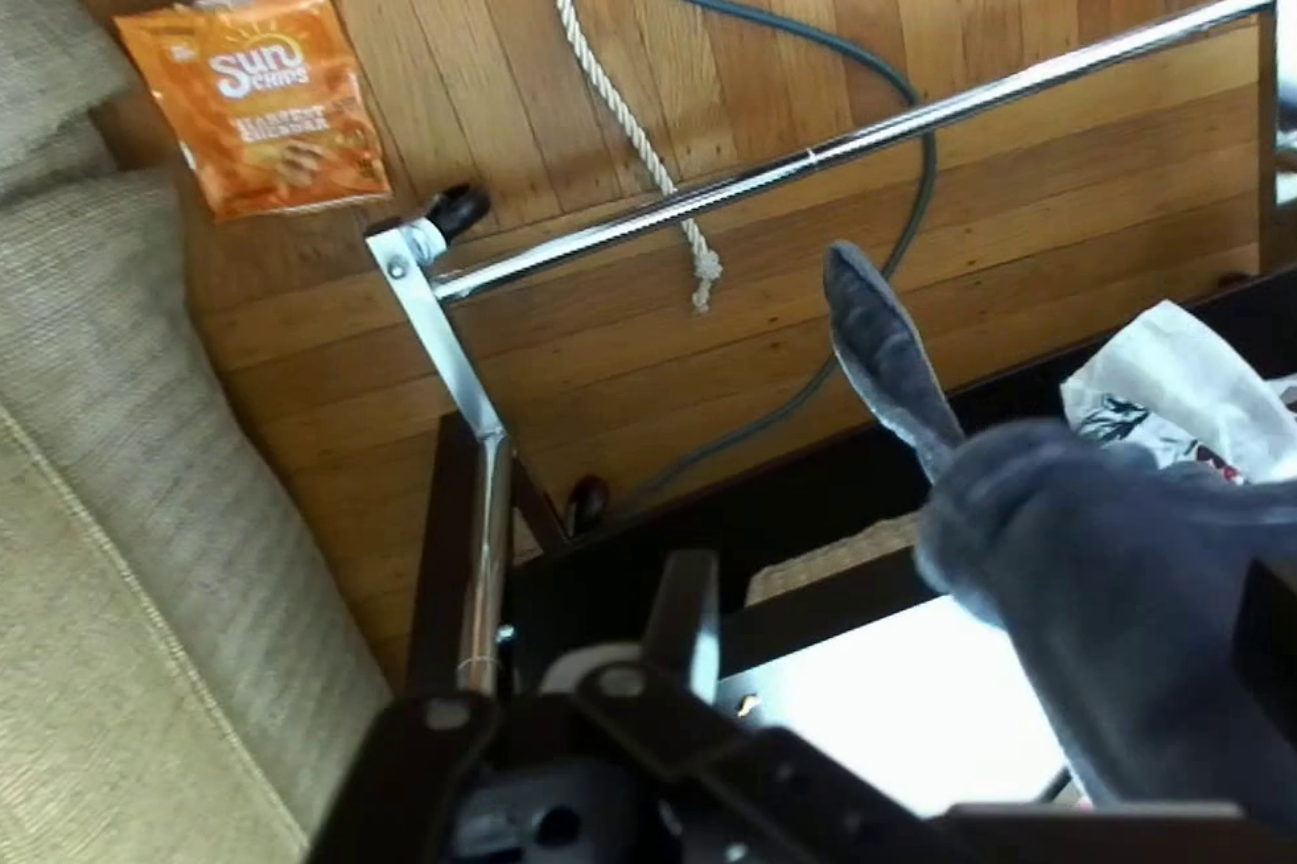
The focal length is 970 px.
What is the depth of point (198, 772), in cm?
55.3
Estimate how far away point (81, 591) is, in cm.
49.4
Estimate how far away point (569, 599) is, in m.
0.69
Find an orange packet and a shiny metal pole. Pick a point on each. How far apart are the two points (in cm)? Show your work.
Orange packet: at (248, 64), depth ≈ 69.6 cm
Shiny metal pole: at (477, 282), depth ≈ 72.1 cm
Gap across the image ≈ 21.7 cm
Depth gap = 72.1 − 69.6 = 2.5 cm
Straight-line distance = √(gap across the image² + depth gap²) = √(21.7² + 2.5²) = 21.8 cm
